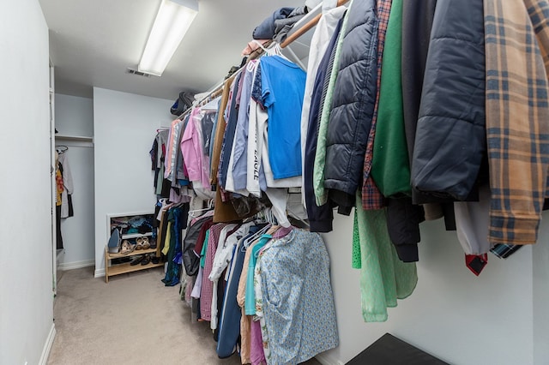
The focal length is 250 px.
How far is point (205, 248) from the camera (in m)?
1.948
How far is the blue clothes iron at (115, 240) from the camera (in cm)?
310.0
